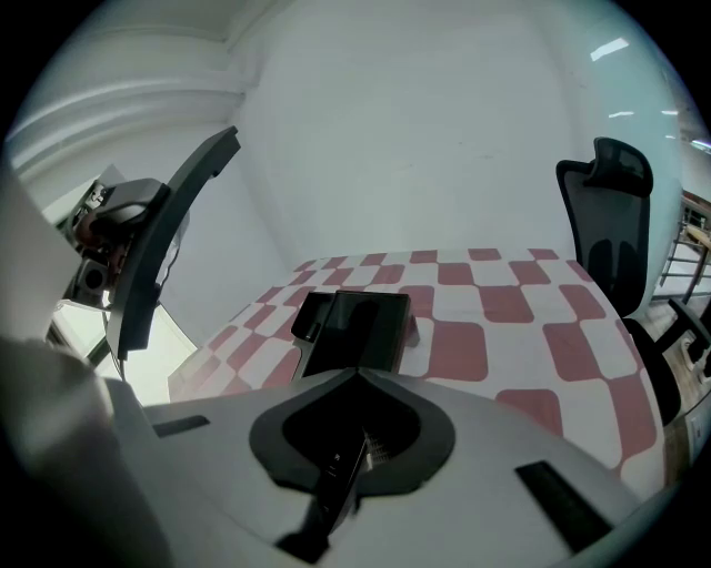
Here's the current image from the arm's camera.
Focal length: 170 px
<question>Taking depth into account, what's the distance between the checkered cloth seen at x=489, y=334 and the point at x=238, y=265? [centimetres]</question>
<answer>approximately 151.9cm</answer>
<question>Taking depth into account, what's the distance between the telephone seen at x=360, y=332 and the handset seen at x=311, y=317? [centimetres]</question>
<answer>approximately 6.3cm</answer>
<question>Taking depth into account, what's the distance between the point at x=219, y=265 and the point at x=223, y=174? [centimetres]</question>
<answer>approximately 73.9cm</answer>
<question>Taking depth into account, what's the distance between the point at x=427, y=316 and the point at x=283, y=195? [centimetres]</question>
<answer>approximately 131.8cm</answer>
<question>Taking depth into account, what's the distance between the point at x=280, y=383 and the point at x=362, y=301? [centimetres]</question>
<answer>approximately 17.3cm</answer>
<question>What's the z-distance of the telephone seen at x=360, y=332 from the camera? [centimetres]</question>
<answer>approximately 12.4cm</answer>
